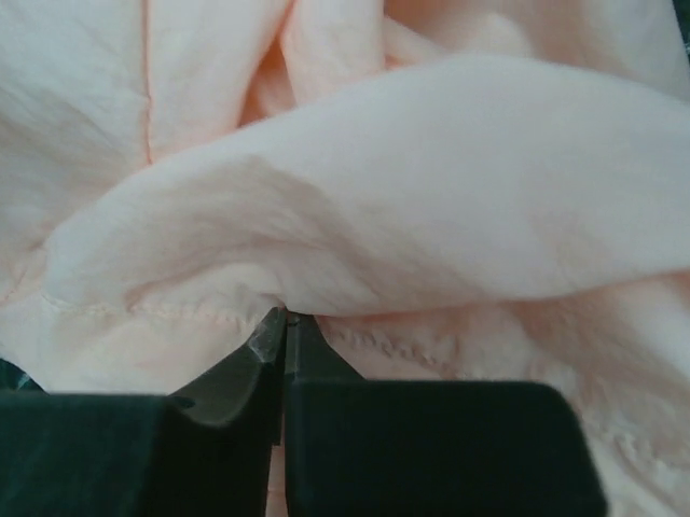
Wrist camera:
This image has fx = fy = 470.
depth at point <232, 134>:
10.9 centimetres
larger camera distance point <457, 74> or point <260, 401>:
Point <457, 74>
point <375, 98> or point <544, 363> farther away:
Point <544, 363>
distance camera to point <258, 283>:
13.4 centimetres
sensor-to-point <141, 374> distance:
14.9 centimetres
dist point <232, 134> to point <457, 74>:
5.3 centimetres
